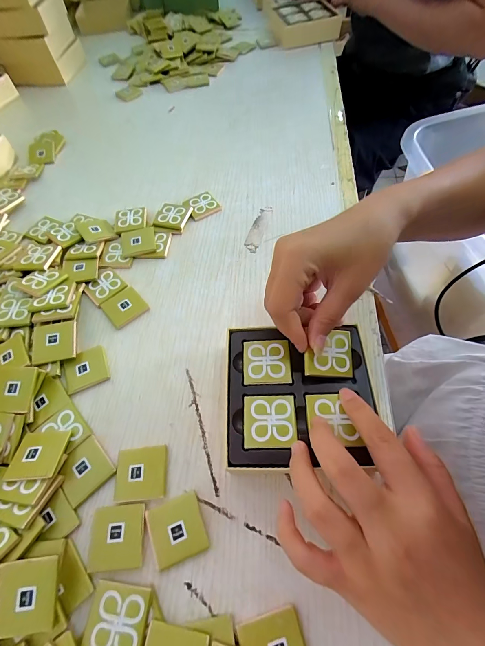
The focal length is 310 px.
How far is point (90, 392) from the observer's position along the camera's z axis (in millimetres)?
264

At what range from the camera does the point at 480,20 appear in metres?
0.569

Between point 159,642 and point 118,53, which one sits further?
point 118,53

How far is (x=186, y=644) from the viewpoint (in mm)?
177

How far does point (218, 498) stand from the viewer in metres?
0.220

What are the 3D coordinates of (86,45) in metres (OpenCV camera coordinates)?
(-0.296, -0.528, 0.586)

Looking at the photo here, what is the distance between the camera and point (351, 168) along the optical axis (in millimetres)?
393

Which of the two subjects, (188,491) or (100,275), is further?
(100,275)

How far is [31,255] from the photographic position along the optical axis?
32.7 centimetres

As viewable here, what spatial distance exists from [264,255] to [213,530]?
24.9 centimetres

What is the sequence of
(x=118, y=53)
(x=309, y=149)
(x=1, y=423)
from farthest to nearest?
(x=118, y=53) → (x=309, y=149) → (x=1, y=423)

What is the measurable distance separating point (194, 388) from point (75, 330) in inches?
4.90

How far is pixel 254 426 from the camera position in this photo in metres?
0.211

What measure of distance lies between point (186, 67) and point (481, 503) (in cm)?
74.9

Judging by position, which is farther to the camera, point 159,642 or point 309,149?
point 309,149

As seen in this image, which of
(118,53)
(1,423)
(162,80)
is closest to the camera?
(1,423)

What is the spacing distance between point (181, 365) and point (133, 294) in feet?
0.313

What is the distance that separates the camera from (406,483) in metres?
0.166

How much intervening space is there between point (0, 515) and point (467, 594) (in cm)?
28.0

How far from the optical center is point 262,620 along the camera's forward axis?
0.603 ft

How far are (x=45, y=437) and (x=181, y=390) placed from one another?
107 millimetres

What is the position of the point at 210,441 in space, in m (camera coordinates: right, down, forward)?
(-0.025, 0.093, 0.241)

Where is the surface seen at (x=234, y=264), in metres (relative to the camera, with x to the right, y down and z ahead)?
(-0.009, -0.062, 0.328)
